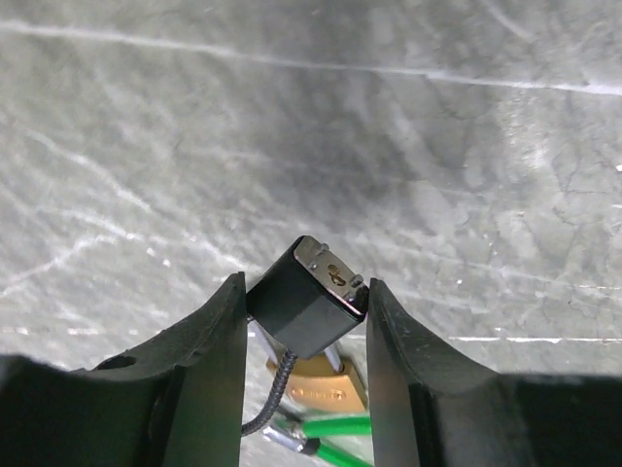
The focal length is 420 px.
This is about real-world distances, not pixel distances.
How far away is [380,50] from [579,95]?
0.057 m

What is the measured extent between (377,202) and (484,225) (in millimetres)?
41

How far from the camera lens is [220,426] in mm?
86

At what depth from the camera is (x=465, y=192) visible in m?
0.146

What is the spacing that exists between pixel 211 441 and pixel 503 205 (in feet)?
0.390

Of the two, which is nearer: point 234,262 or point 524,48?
point 524,48

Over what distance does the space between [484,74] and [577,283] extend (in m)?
0.095

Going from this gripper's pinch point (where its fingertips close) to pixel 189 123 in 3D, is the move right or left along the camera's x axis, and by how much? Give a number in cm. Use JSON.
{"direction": "left", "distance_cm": 4.8}

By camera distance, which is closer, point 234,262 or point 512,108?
point 512,108

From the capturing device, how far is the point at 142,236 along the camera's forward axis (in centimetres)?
22.9

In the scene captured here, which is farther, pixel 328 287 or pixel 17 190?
pixel 17 190

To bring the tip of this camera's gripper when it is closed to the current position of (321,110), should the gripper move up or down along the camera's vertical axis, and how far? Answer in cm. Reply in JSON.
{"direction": "up", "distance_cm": 6.0}

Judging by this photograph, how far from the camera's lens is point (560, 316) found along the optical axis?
0.572 feet

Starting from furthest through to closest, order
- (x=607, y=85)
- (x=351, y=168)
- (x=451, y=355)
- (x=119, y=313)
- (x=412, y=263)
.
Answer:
(x=119, y=313)
(x=412, y=263)
(x=351, y=168)
(x=607, y=85)
(x=451, y=355)

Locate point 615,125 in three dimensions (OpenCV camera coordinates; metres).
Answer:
(0.087, -0.031, 0.114)

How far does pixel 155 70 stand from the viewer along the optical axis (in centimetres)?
15.1

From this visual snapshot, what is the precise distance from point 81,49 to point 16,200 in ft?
0.430

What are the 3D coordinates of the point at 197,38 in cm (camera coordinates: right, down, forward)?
(-3.6, -6.3, 13.7)

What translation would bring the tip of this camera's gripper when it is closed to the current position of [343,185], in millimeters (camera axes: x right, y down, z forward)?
(11, -37, 12)

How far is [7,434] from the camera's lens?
35 millimetres

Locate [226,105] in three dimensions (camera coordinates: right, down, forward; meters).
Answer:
(-0.030, -0.046, 0.152)

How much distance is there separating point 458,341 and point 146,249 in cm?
17.4

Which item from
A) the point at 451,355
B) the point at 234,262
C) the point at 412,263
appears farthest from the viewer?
the point at 234,262

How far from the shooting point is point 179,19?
0.441 feet

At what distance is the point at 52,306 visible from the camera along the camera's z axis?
13.40 inches

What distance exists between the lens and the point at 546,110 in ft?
0.385

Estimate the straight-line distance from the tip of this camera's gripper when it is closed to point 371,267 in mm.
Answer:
48
